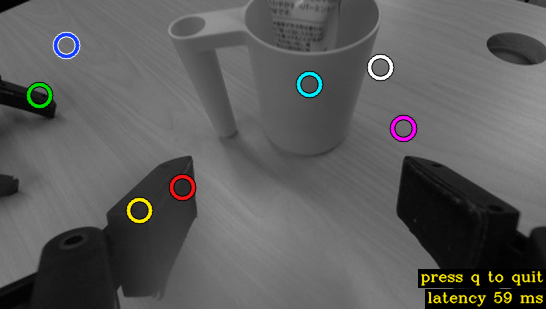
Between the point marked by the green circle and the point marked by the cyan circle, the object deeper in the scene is the point marked by the green circle.
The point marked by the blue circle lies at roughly 13.2 inches from the camera.
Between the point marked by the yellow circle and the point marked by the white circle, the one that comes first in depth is the point marked by the yellow circle.
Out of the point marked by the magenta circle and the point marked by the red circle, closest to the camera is the point marked by the red circle.
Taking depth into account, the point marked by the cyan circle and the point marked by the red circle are 3.9 inches apart.
